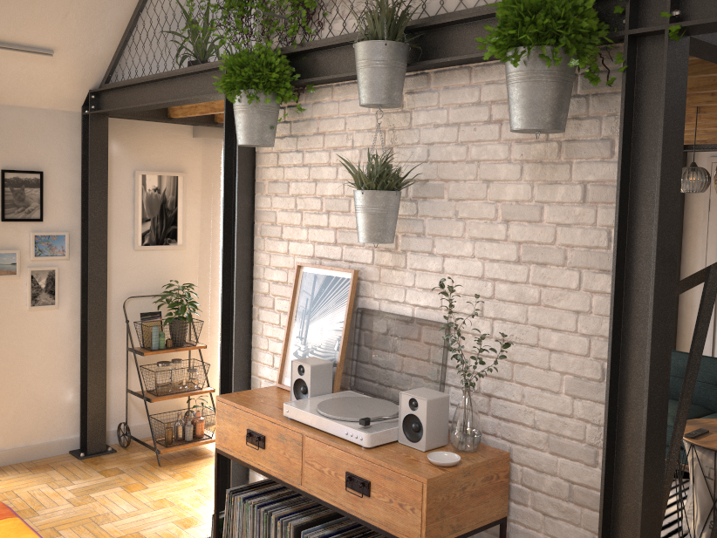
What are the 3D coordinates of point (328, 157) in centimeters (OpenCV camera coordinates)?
(-14, -50, 347)

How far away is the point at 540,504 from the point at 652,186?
1.16 m

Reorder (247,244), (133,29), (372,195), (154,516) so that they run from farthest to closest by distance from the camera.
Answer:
(133,29) > (154,516) > (247,244) > (372,195)

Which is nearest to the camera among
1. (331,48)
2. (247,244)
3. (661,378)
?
(661,378)

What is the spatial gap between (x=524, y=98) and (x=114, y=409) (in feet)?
14.2

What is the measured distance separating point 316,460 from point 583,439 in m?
0.97

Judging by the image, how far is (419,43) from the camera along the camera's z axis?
9.74ft

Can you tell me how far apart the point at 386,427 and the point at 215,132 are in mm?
3704

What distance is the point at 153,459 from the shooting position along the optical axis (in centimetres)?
536

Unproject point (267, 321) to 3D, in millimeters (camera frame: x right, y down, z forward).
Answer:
(-455, 261, 3875)

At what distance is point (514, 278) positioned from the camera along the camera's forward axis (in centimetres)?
273

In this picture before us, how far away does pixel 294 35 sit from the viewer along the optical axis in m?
3.53

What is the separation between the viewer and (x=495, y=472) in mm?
2690

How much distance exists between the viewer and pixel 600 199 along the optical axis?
2.46 m

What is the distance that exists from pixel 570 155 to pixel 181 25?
3318 mm

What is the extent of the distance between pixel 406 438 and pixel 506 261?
0.73 meters

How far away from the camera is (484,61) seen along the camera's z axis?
278 cm

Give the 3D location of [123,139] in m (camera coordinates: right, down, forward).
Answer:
(-1.68, -0.92, 5.52)

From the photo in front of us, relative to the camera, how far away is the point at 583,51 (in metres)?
2.31

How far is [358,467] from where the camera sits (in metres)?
2.70

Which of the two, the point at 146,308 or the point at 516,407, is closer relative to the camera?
the point at 516,407

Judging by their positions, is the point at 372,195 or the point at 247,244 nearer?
the point at 372,195

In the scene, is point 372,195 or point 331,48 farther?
point 331,48
